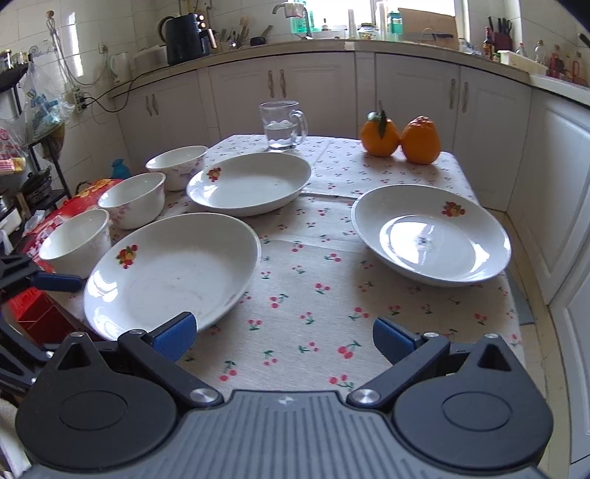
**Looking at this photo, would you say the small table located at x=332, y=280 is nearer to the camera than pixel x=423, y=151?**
yes

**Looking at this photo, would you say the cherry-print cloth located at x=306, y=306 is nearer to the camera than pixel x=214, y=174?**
yes

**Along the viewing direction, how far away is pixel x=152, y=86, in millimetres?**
Somewhere near 1292mm.

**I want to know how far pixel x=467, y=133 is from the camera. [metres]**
That's 0.95m.

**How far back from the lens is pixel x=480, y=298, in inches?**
About 8in.

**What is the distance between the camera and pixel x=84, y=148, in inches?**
Roughly 52in.

